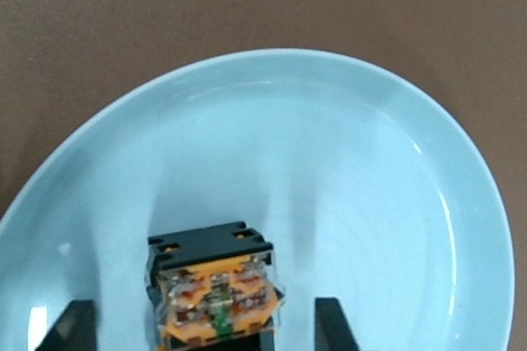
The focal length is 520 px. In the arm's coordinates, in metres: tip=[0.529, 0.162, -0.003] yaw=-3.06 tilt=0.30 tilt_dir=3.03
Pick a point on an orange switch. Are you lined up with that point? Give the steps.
Orange switch: at (215, 300)
Going straight down, the gripper lands at: (206, 321)
Gap right in the image ≈ -0.003 m
Gap up in the image ≈ 0.018 m
Image right, in the arm's axes = (cos(yaw), sin(yaw)) = (cos(-3.06), sin(-3.06)) = (-0.997, -0.082)
Image up, in the arm's axes = (-sin(yaw), cos(yaw)) = (0.082, -0.997)
Move = gap right × image right + gap up × image up = -0.003 × (-0.997, -0.082) + 0.018 × (0.082, -0.997) = (0.004, -0.018) m
Goal = tip + move = (0.529, 0.162) + (0.004, -0.018) = (0.533, 0.144) m
Distance to move = √(0.004² + (-0.018)²) = 0.018 m
Lined up (within 0.02 m)? 0.018 < 0.02, so yes
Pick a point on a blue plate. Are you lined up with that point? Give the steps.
Blue plate: at (395, 187)
Going straight down, the gripper lands at: (206, 321)
Gap right in the image ≈ 0.072 m
Gap up in the image ≈ 0.035 m
Image right, in the arm's axes = (cos(yaw), sin(yaw)) = (cos(-3.06), sin(-3.06)) = (-0.997, -0.082)
Image up, in the arm's axes = (-sin(yaw), cos(yaw)) = (0.082, -0.997)
Move = gap right × image right + gap up × image up = 0.072 × (-0.997, -0.082) + 0.035 × (0.082, -0.997) = (-0.069, -0.041) m
Goal = tip + move = (0.529, 0.162) + (-0.069, -0.041) = (0.460, 0.121) m
Distance to move = √((-0.069)² + (-0.041)²) = 0.080 m
Lined up (within 0.02 m)? 0.080 ≥ 0.02, so no
